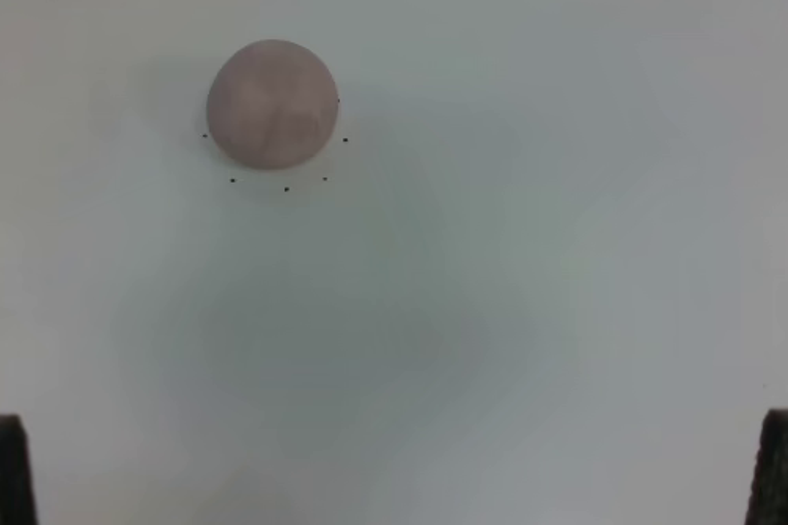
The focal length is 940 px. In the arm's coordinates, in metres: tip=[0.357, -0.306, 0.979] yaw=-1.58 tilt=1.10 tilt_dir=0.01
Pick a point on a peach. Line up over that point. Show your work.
Peach: at (274, 101)
Spot straight below the gripper: below the picture
Gap right in the picture ≈ -0.051 m
Gap up in the picture ≈ 0.289 m
Picture right, in the arm's axes = (cos(yaw), sin(yaw)) = (cos(-1.58), sin(-1.58)) = (-0.009, -1.000)
Picture up, in the arm's axes = (-sin(yaw), cos(yaw)) = (1.000, -0.009)
Move = gap right × picture right + gap up × picture up = -0.051 × (-0.009, -1.000) + 0.289 × (1.000, -0.009) = (0.289, 0.048) m
New position = tip + move = (0.357, -0.306) + (0.289, 0.048) = (0.646, -0.258) m
Distance to move = √(0.289² + 0.048²) = 0.293 m
Lined up before the move (within 0.02 m)? 0.293 ≥ 0.02, so no
